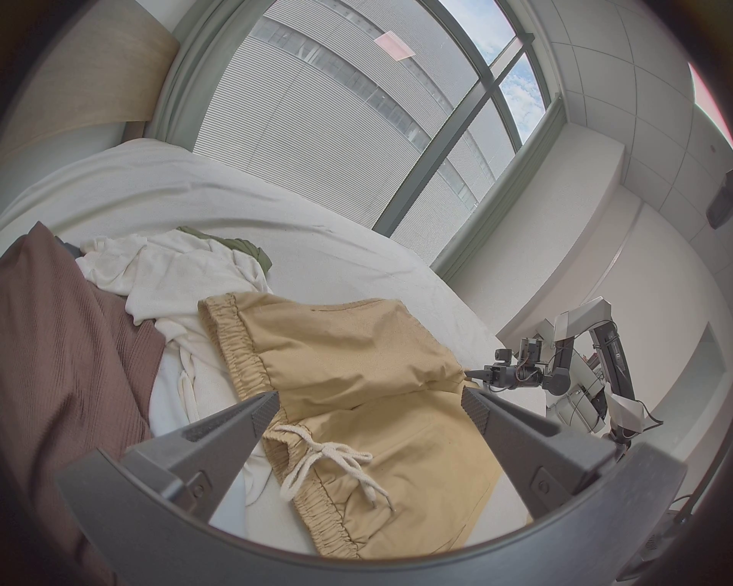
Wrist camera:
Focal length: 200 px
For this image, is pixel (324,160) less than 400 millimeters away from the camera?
no
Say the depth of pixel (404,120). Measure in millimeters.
1051 millimeters
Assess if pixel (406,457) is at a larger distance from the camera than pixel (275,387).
yes
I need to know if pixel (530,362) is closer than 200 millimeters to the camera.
no
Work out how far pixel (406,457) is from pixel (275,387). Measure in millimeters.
179 millimeters
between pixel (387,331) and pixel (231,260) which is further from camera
pixel (387,331)
